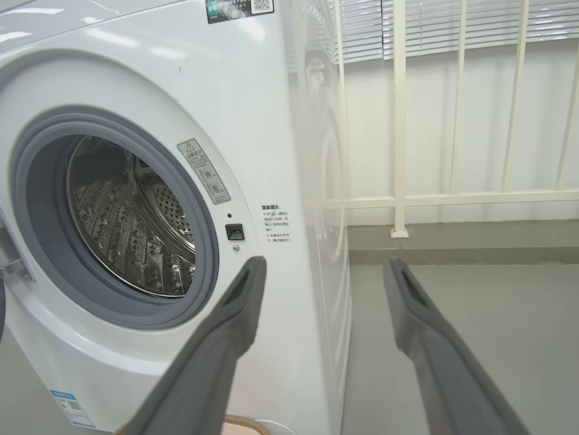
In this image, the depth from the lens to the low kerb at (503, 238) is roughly 1167 mm.
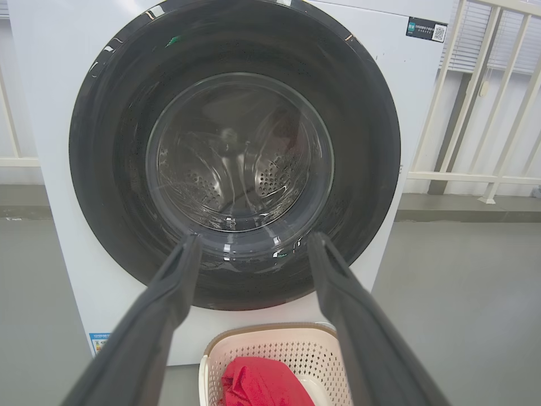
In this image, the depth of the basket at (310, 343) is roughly 618 mm.
